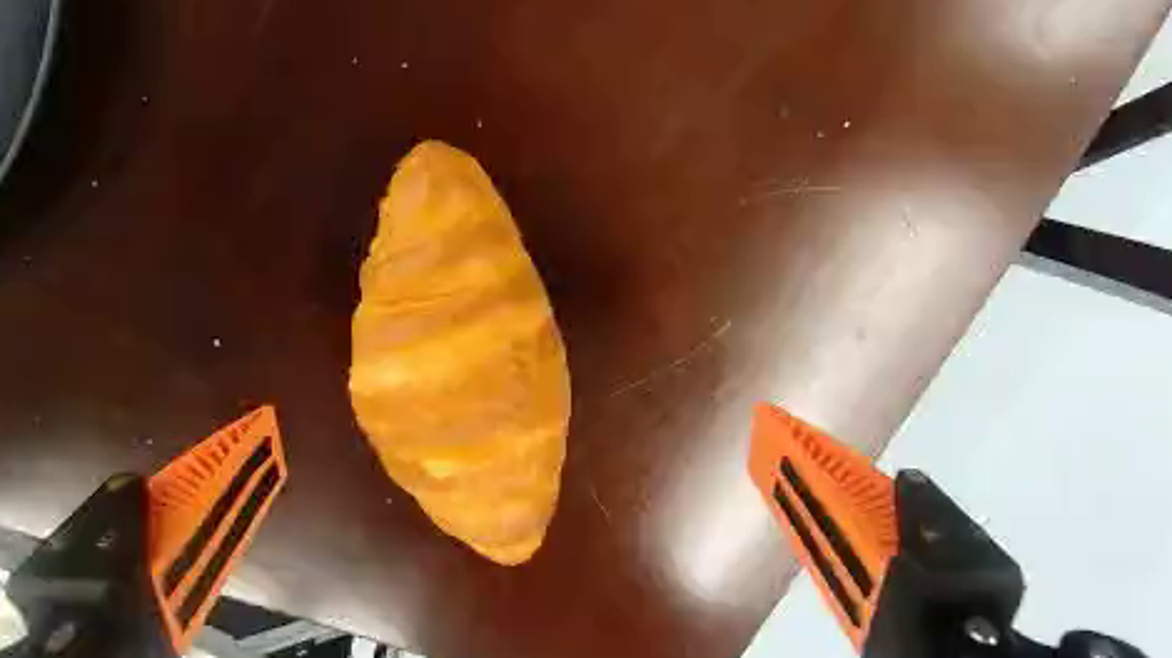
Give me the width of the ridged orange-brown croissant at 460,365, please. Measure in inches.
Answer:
2.5 inches
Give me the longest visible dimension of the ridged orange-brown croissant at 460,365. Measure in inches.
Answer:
4.5 inches
